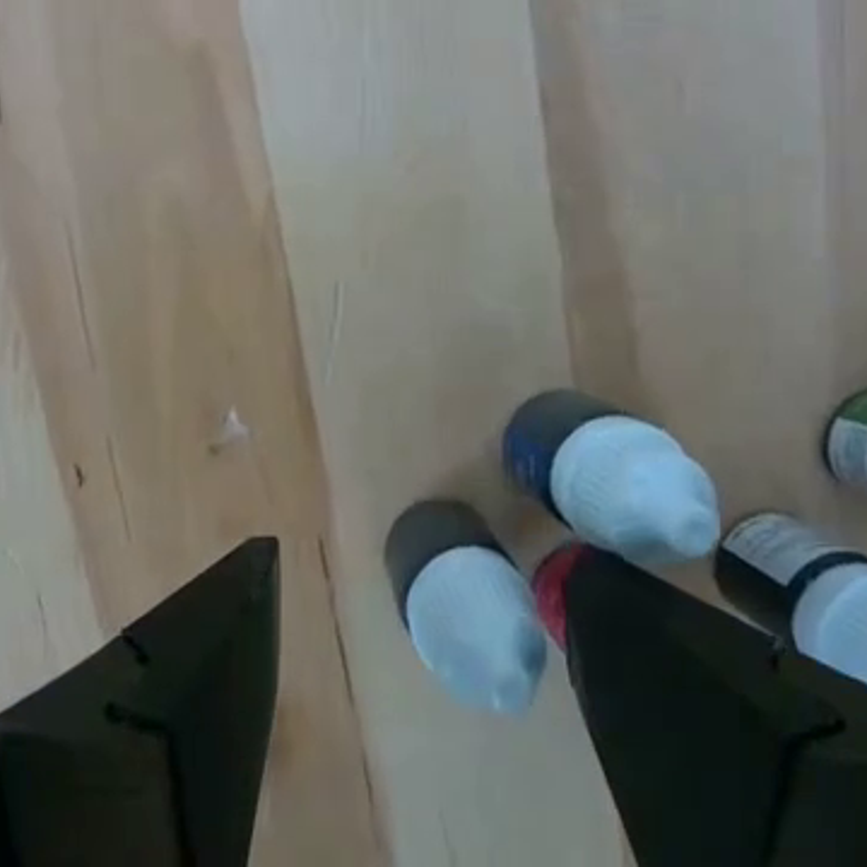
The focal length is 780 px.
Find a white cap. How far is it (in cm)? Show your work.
Position in the image: (634, 497)
Edges: (557, 458), (718, 524)
Apparent span = √((718 − 557)² + (524 − 458)²) = 174 px
True span ≈ 2.2 cm
Depth = focal length × true span ÷ apparent span = 780 × 2.2 ÷ 174 = 9.9 cm
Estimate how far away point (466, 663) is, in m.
0.097
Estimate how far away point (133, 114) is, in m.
0.116
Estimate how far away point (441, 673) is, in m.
0.101
